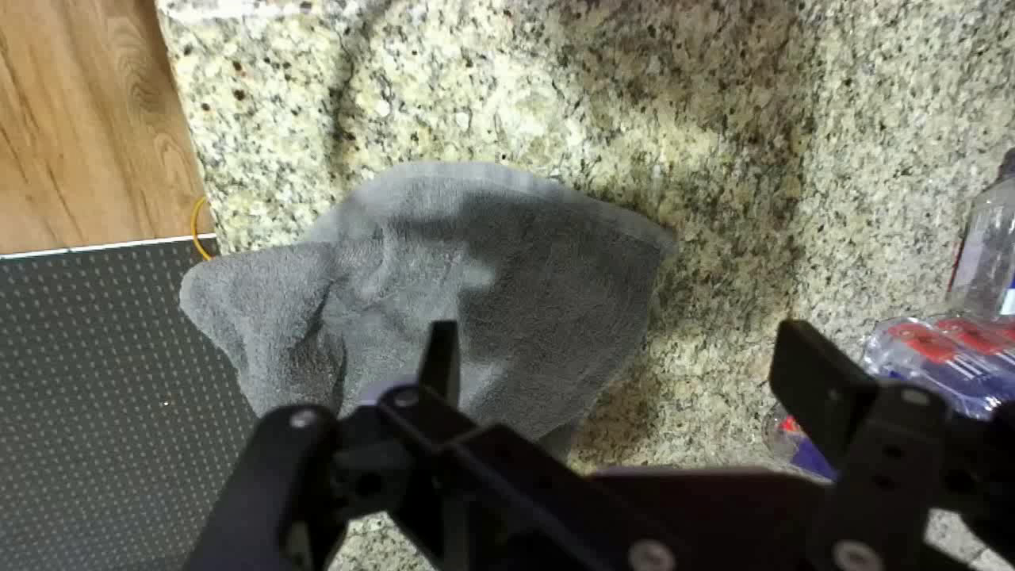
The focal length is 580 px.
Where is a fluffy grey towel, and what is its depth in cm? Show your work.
Position in the image: (466, 243)
Edges: (197, 266), (644, 324)
Span in pixels = sqrt((644 - 197)^2 + (324 - 266)^2) = 451 px
Physical span ≈ 34.1 cm
Distance = focal length * physical span / span in pixels = 580 * 34.1 / 451 = 43.9 cm
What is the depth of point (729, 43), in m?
0.443
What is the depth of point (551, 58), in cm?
41.2
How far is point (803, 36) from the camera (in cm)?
45.7
